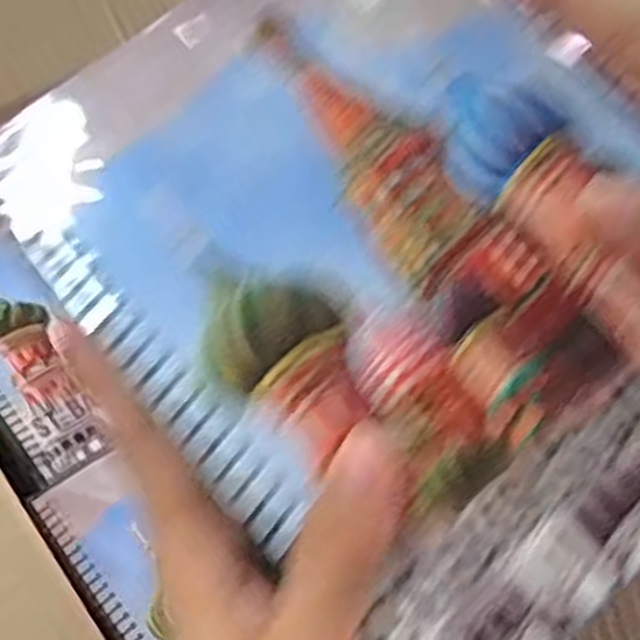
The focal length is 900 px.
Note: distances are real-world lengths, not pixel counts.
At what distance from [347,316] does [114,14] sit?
420 mm

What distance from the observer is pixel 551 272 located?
0.23 meters

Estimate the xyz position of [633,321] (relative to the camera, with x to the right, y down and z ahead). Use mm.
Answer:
(80, 1, 230)

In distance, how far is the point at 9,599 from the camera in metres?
0.34

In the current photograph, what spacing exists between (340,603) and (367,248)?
0.09m

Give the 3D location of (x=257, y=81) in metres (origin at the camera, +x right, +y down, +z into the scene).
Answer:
(-0.017, -0.065, 0.259)

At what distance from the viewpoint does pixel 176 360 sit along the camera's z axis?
228 millimetres

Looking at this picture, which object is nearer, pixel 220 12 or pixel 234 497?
pixel 234 497

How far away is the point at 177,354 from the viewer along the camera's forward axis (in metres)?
0.23

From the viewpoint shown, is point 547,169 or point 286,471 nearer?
point 286,471

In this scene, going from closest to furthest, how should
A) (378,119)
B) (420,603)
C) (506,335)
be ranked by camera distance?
1. (420,603)
2. (506,335)
3. (378,119)

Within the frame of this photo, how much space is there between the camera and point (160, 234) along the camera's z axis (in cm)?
24.5

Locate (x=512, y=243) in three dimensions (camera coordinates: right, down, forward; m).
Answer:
(0.050, -0.020, 0.238)

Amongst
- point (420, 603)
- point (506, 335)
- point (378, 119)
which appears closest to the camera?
point (420, 603)

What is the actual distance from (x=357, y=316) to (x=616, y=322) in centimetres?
6.6

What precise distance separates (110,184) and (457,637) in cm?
14.9

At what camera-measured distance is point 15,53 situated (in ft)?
1.85

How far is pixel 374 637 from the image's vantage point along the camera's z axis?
7.88 inches

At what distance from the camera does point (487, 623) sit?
0.20 metres

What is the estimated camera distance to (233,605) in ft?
0.69

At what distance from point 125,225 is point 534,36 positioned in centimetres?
12.5

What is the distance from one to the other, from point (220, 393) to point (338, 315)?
0.04 metres

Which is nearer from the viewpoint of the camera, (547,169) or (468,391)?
(468,391)
